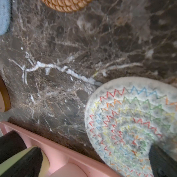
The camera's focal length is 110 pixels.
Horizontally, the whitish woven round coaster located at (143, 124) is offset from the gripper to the right.
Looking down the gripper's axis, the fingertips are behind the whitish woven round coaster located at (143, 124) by 0.7 centimeters.
